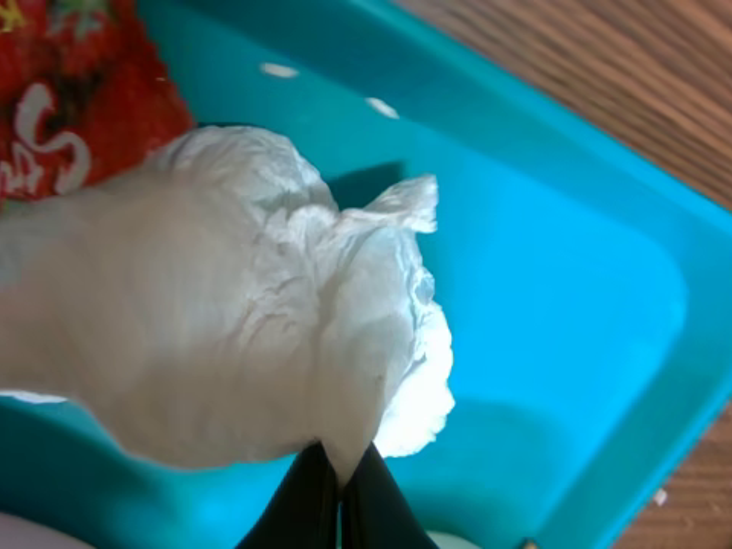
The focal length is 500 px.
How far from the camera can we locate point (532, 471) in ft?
0.562

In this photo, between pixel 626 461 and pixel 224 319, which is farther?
pixel 626 461

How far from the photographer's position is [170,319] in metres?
0.091

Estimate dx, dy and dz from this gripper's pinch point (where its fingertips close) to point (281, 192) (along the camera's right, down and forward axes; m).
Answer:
(-0.011, -0.050, 0.002)

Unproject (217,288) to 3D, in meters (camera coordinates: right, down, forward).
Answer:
(-0.028, 0.003, 0.093)

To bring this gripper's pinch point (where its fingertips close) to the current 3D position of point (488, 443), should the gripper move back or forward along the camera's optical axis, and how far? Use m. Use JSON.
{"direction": "forward", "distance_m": 0.063}

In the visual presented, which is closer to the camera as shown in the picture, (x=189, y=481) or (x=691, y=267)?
(x=189, y=481)

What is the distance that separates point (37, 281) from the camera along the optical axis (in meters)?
0.085

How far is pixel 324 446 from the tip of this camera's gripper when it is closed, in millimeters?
13

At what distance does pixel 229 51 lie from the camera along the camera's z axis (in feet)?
0.299

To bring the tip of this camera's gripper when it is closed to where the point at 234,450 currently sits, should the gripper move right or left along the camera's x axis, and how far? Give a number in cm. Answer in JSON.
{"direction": "left", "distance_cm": 2.0}

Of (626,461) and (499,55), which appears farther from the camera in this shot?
(626,461)

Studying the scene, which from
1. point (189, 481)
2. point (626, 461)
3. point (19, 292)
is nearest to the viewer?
point (19, 292)

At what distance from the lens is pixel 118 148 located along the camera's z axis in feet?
0.250

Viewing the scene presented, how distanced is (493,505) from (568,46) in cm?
14.4

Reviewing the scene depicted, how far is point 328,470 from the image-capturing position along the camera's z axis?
7.5cm

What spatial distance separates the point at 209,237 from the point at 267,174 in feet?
0.054

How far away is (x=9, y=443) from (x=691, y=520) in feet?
0.867

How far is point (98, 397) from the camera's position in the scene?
9.1 centimetres

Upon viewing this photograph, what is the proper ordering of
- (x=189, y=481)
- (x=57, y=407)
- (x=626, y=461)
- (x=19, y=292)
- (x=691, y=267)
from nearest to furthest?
1. (x=19, y=292)
2. (x=57, y=407)
3. (x=189, y=481)
4. (x=691, y=267)
5. (x=626, y=461)

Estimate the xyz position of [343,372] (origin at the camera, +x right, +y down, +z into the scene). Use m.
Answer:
(-0.004, 0.019, 0.093)

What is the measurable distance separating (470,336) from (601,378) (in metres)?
0.055

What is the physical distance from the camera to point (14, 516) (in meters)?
0.111

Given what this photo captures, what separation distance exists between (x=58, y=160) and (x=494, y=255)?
0.323 ft

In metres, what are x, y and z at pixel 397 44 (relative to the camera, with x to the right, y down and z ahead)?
(0.005, -0.040, 0.088)

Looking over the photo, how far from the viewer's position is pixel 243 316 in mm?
95

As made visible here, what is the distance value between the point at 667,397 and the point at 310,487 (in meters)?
0.145
